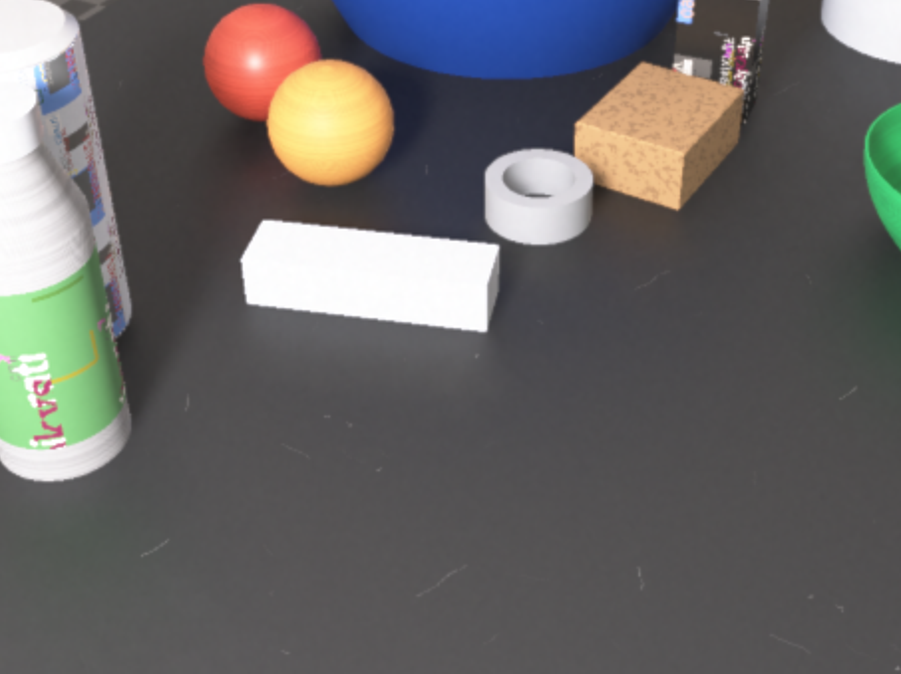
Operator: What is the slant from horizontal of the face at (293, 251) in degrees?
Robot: 0°
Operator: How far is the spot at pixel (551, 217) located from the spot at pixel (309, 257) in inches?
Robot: 4.2 inches
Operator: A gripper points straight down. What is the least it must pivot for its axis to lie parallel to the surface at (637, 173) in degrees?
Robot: 0°
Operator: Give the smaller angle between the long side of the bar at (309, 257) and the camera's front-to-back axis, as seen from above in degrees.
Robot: 77°
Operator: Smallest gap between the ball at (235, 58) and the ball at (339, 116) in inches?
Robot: 0.5 inches
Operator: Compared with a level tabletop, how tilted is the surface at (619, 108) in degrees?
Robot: 0°
